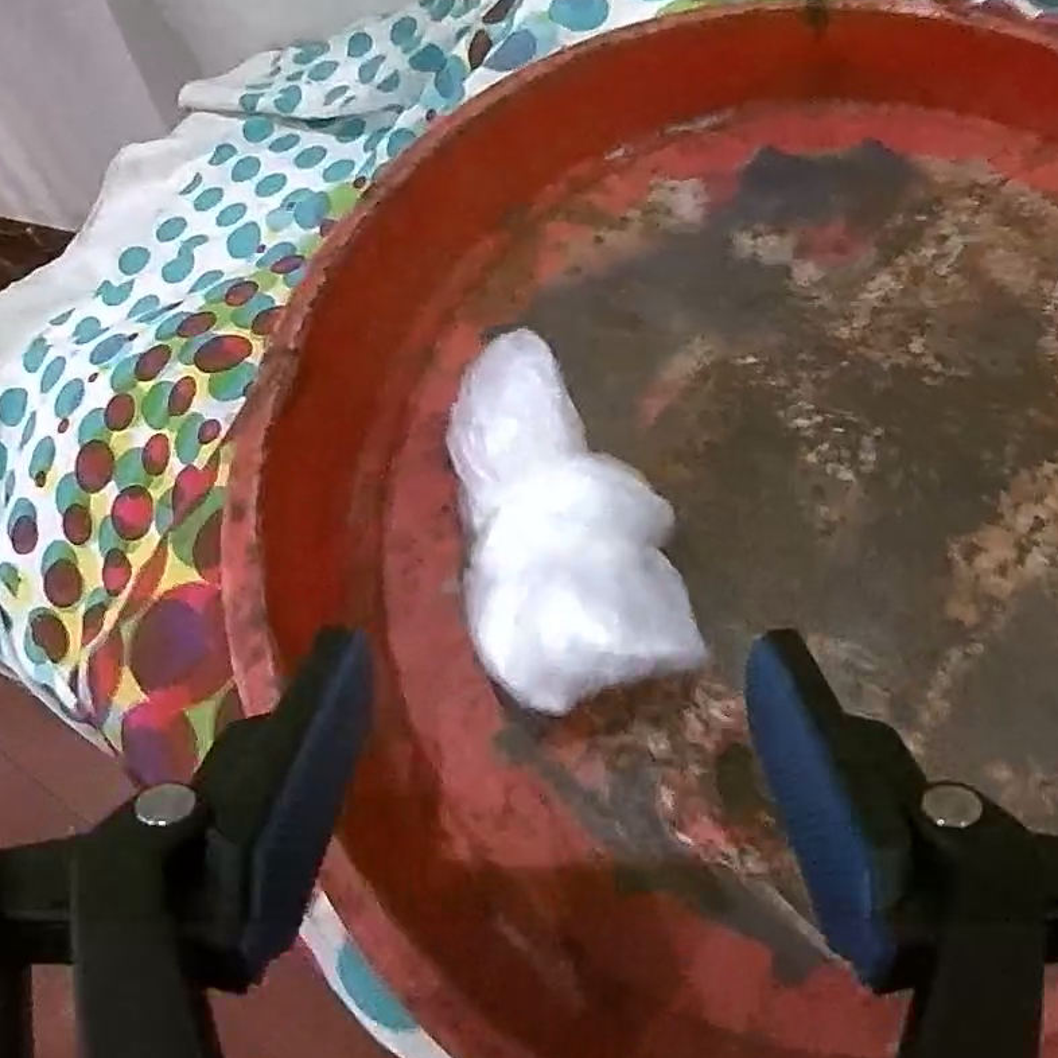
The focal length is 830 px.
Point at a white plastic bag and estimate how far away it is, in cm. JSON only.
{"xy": [574, 594], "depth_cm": 14.1}
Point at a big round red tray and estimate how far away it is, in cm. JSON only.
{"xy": [992, 381], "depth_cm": 20.1}
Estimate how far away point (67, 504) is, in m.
0.356
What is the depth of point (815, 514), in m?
0.188
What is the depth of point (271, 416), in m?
0.177
